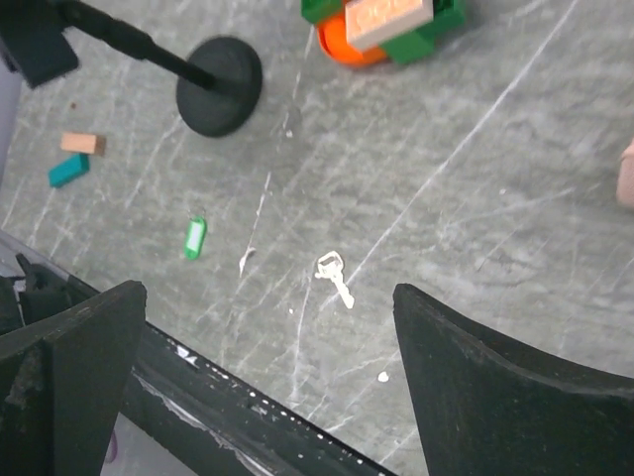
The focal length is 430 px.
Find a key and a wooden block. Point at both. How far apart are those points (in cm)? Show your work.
Key: at (329, 263), depth ≈ 40.4 cm
Wooden block: at (367, 22), depth ≈ 33.1 cm
Difference across the image ≈ 19.2 cm
Depth difference = 40.4 - 33.1 = 7.3 cm
Distance = √(difference across the image² + depth difference²) = √(19.2² + 7.3²) = 20.5 cm
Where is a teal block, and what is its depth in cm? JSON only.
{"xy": [72, 168], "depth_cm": 59.1}
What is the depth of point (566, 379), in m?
0.069
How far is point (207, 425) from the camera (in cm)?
46.3
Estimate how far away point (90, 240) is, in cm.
58.2
